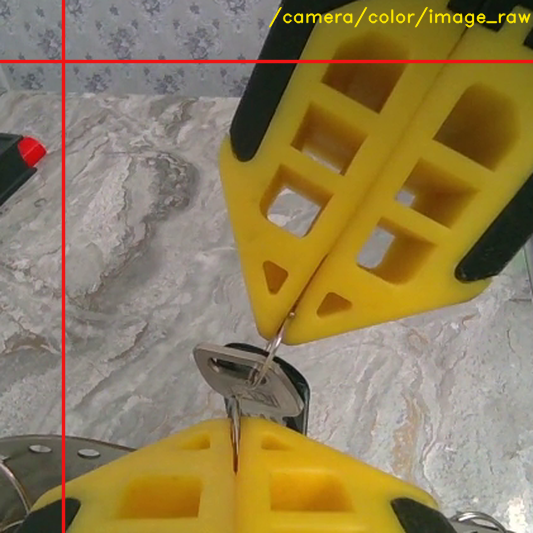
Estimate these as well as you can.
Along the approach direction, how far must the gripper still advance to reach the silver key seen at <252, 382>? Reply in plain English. 1.3 cm from the fingertips.
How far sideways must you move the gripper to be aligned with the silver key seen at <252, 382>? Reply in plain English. Just about 0.4 cm right.
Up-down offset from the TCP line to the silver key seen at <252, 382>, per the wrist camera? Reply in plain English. 0.5 cm up in the wrist view.
